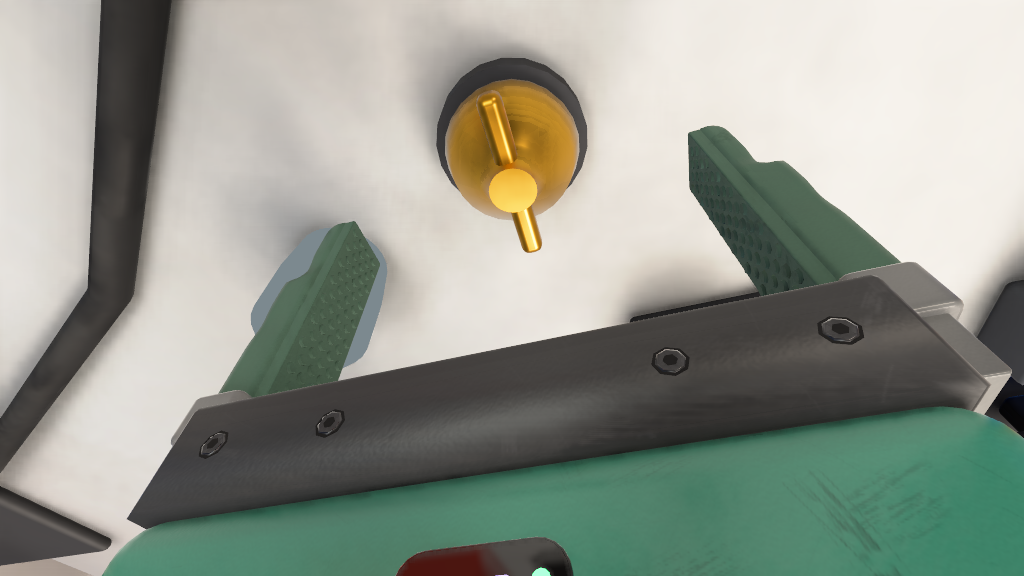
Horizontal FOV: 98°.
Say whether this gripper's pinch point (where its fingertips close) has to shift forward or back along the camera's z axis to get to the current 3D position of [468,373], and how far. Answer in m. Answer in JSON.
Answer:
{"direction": "back", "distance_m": 0.083}

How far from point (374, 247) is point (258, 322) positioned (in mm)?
62

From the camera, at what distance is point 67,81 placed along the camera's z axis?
16.9 cm

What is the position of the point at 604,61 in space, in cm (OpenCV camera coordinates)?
(3.5, -8.5, 16.6)

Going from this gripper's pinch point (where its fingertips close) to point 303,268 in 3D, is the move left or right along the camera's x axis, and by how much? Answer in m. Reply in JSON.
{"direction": "left", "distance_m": 0.088}

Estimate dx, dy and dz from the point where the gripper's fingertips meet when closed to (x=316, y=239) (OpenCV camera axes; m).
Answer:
(-0.091, 0.006, 0.052)

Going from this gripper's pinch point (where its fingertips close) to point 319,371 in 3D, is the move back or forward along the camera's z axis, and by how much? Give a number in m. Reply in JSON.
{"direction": "back", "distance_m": 0.034}

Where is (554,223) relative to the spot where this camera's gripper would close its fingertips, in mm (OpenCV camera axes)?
(18, -2, 61)

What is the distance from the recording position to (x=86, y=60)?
16.4 centimetres

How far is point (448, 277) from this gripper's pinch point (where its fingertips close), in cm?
9.1

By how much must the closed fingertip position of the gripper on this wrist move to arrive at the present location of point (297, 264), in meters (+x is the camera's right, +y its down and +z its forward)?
(-0.092, 0.018, 0.036)

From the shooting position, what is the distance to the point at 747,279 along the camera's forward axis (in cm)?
23.4

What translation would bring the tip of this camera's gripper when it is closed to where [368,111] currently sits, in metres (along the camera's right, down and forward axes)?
(-0.059, -0.042, 0.027)

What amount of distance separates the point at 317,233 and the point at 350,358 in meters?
0.063

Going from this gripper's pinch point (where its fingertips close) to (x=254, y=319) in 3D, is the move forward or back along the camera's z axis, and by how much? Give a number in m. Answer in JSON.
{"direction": "forward", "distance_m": 0.028}

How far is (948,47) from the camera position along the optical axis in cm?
16.4

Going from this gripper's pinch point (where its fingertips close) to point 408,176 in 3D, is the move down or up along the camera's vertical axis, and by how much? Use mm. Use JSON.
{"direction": "up", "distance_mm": 21}

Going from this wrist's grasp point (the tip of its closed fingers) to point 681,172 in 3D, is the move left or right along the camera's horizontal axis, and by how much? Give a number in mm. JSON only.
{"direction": "right", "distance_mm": 72}

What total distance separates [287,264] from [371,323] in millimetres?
43

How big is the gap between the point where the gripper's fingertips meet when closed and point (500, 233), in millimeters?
65
